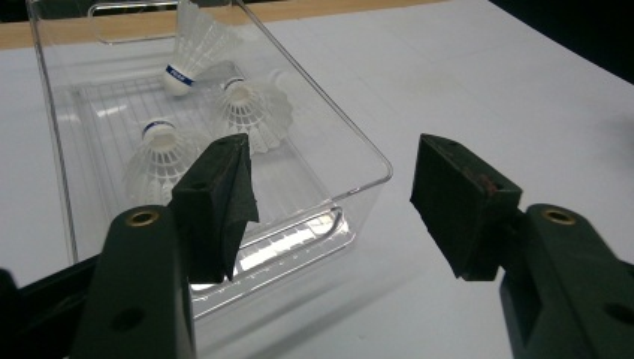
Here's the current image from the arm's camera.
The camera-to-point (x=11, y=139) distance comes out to 25 cm.
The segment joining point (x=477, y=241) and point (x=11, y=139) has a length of 32 cm.
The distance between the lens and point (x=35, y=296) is 6 cm.
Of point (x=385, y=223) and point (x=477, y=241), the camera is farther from point (x=385, y=223).
